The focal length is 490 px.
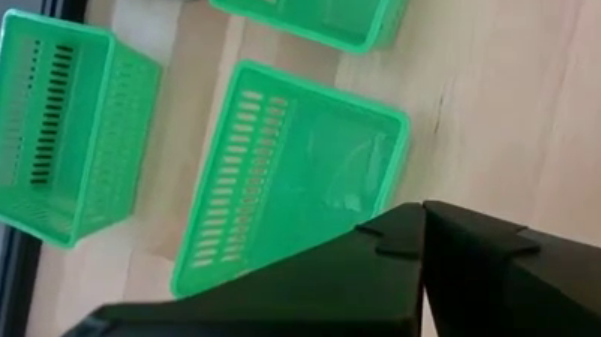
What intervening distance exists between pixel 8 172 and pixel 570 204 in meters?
0.416

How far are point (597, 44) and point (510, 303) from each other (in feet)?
0.829

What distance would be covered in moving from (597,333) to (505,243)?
0.085 ft

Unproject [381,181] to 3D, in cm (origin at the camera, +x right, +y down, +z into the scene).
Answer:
(5.3, 0.9, 31.1)

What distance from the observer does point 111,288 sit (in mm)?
421

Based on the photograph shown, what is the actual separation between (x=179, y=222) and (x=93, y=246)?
0.090 metres

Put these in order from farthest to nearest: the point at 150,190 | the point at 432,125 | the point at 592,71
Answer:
the point at 150,190 → the point at 432,125 → the point at 592,71

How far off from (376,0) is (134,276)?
28.3 centimetres

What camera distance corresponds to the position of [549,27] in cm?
26.2

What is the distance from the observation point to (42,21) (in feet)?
1.216

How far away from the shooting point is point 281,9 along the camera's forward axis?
1.110 ft

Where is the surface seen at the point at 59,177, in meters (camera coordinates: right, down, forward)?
(-0.202, 0.007, 0.445)

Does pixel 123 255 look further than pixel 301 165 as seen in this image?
Yes

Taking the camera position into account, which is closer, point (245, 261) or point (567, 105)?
point (567, 105)

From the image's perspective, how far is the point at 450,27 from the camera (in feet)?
0.950

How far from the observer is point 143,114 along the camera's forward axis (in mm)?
390

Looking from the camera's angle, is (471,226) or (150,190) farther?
(150,190)

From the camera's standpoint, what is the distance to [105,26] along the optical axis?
0.426 m

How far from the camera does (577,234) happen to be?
10.10 inches

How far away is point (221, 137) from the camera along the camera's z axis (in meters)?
0.301

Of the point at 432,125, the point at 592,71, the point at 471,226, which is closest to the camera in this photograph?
the point at 471,226

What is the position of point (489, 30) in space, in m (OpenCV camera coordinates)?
(0.115, -0.084, 0.279)
